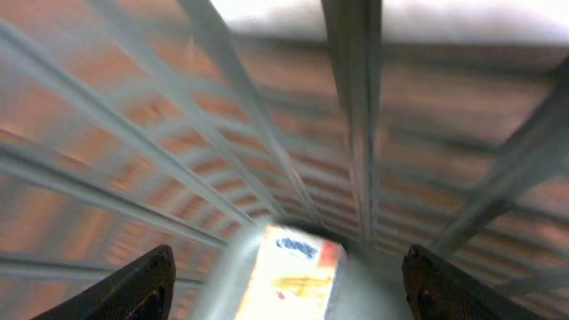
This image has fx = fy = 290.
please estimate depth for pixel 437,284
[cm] 7.4
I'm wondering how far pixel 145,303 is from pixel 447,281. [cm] 7.9
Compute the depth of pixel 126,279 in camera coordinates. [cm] 7.0
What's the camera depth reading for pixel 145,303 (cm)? 7.8
